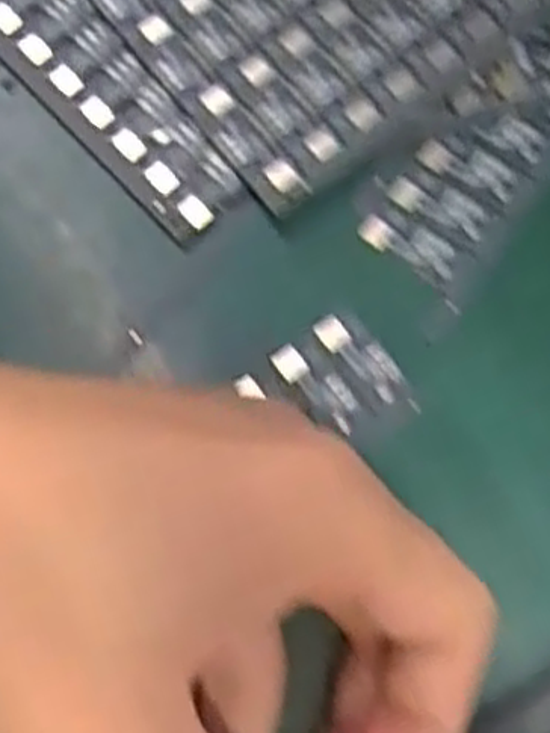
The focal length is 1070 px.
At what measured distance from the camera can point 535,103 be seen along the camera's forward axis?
0.870ft

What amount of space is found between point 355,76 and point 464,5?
32 mm

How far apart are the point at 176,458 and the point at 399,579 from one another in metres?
0.046

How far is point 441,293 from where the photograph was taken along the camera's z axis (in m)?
0.254

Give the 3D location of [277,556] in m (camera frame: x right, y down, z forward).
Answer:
(0.000, 0.031, 0.174)

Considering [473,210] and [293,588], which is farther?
[473,210]

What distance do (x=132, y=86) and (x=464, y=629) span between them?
0.509 ft

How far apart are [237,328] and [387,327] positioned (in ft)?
0.117

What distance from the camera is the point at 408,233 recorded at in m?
0.258

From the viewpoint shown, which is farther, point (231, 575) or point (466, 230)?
point (466, 230)

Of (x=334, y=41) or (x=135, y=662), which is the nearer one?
(x=135, y=662)

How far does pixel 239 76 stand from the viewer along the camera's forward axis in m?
0.262

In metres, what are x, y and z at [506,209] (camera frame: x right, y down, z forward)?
(0.056, -0.038, 0.260)

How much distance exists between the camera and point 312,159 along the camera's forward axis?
258 mm

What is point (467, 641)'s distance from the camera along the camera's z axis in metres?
0.198

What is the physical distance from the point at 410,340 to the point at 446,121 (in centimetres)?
5.6

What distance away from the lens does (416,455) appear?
0.244 meters

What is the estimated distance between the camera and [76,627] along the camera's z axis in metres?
0.168

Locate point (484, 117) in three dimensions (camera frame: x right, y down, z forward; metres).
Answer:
(0.051, -0.061, 0.263)

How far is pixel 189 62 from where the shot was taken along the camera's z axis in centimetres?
26.3

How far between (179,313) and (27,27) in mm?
85
